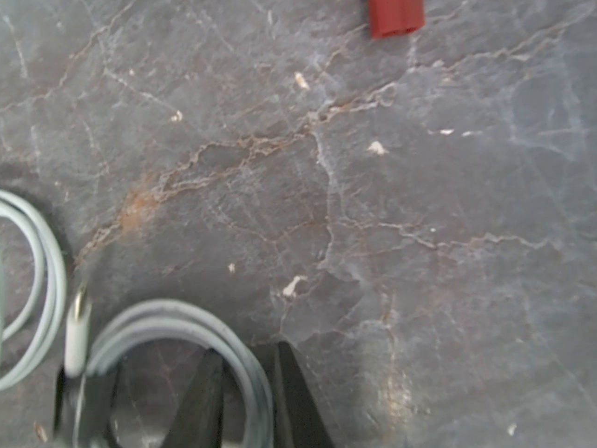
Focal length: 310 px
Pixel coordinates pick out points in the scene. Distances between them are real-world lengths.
Distance, point (x=215, y=352) to point (x=439, y=10)? -> Approx. 0.114 m
Distance, point (x=258, y=84) to point (x=174, y=237)? -> Approx. 0.053 m
Distance, point (x=580, y=52) to point (x=456, y=2)? -> Approx. 0.036 m
If I'm looking through this camera, how far away is point (x=215, y=352)? -> Approx. 0.091 m
How far away from the viewer does point (x=580, y=52) sit? -> Approx. 0.100 m
What's the depth to point (x=456, y=2)? -> Approx. 0.096 m
Estimate depth: point (x=547, y=412). -> Approx. 0.108 m
Need depth of point (x=258, y=84) from the camera. -> Approx. 0.095 m
